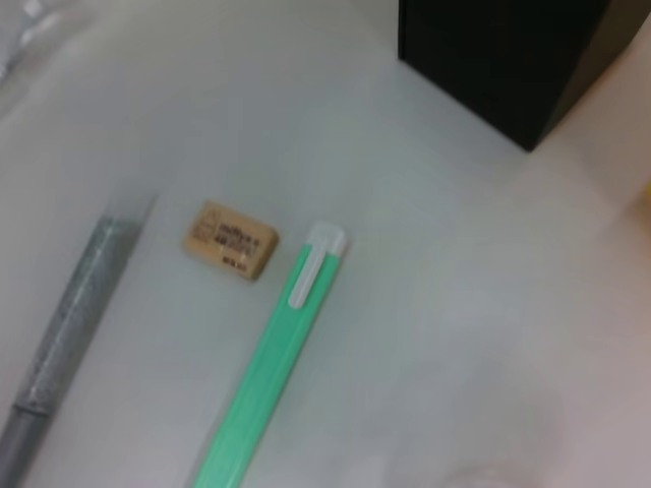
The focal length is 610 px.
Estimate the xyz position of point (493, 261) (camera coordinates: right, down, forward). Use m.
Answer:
(0.061, 0.006, 0.235)

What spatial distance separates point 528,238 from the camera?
0.236 meters

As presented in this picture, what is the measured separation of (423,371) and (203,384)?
8.2 centimetres

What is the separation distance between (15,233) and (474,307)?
0.189 metres

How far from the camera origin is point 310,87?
0.870ft

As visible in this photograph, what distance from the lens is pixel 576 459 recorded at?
212mm

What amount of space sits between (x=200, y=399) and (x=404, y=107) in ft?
0.466

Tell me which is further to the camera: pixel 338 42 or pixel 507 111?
pixel 338 42

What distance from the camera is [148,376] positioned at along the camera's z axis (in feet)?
0.771

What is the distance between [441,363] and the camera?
225 mm

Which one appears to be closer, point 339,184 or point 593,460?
point 593,460

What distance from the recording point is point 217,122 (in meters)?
0.265

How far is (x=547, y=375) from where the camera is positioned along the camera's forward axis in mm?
220

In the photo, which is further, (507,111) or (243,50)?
(243,50)

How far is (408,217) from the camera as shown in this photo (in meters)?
0.243

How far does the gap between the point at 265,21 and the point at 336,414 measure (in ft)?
0.569

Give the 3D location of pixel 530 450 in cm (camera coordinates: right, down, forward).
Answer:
(6.8, 7.1, 21.4)

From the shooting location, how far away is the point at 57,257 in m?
0.253

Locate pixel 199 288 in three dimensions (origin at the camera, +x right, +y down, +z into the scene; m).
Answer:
(-0.052, 0.017, 0.243)

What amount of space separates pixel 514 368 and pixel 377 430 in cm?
5.4
